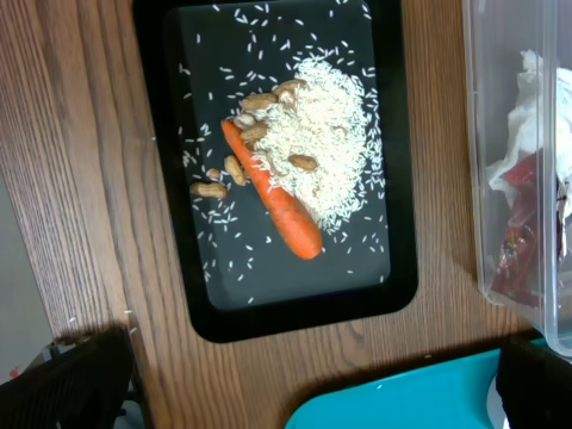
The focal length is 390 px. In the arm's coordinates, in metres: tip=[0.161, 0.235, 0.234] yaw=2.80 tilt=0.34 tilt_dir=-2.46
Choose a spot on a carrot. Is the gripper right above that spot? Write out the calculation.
Carrot: at (297, 228)
Where the gripper would land: (264, 209)
Offset right in the image ≈ 0.025 m
Offset up in the image ≈ -0.012 m
Image right, in the arm's axes = (cos(yaw), sin(yaw)) = (cos(2.80), sin(2.80)) = (-0.942, 0.335)
Image up, in the arm's axes = (-sin(yaw), cos(yaw)) = (-0.335, -0.942)
Move = offset right · image right + offset up · image up = 0.025 · (-0.942, 0.335) + (-0.012) · (-0.335, -0.942) = (-0.020, 0.020) m
Goal = tip + move = (0.161, 0.235) + (-0.020, 0.020) = (0.141, 0.255) m
Length of the move = √((-0.020)² + 0.020²) = 0.028 m
Lined up (within 0.02 m)? 0.028 ≥ 0.02, so no
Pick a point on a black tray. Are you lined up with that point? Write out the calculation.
Black tray: at (336, 287)
Where the gripper would land: (264, 209)
Offset right in the image ≈ 0.064 m
Offset up in the image ≈ -0.074 m
Image right, in the arm's axes = (cos(yaw), sin(yaw)) = (cos(2.80), sin(2.80)) = (-0.942, 0.335)
Image up, in the arm's axes = (-sin(yaw), cos(yaw)) = (-0.335, -0.942)
Move = offset right · image right + offset up · image up = 0.064 · (-0.942, 0.335) + (-0.074) · (-0.335, -0.942) = (-0.035, 0.091) m
Goal = tip + move = (0.161, 0.235) + (-0.035, 0.091) = (0.126, 0.326) m
Length of the move = √((-0.035)² + 0.091²) = 0.097 m
Lined up (within 0.02 m)? 0.097 ≥ 0.02, so no
